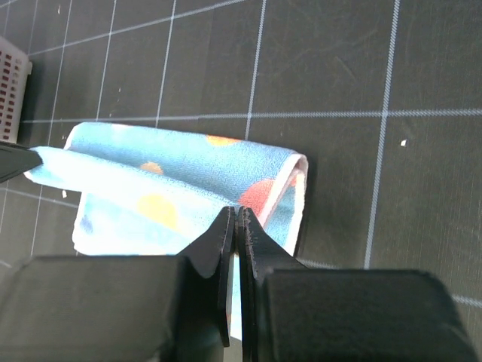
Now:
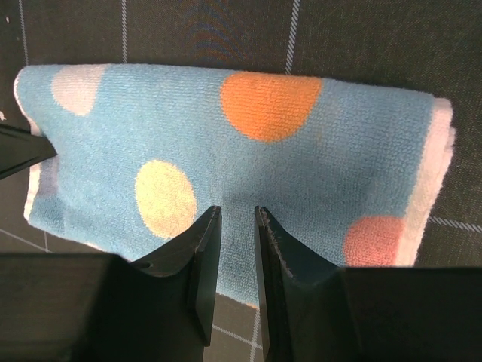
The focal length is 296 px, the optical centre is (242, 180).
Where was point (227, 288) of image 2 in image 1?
hidden
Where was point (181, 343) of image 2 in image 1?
on the gripper
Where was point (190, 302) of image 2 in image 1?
on the gripper
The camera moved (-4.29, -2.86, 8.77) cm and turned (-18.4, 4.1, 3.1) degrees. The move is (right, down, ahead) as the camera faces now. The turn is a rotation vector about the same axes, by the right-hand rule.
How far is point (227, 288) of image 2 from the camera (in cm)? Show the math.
In image 1: hidden, so can't triangulate
Depth by eye ≈ 16.3 cm
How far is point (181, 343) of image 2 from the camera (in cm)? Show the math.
In image 1: it moves with the camera, so can't triangulate
Depth by eye ≈ 7.1 cm
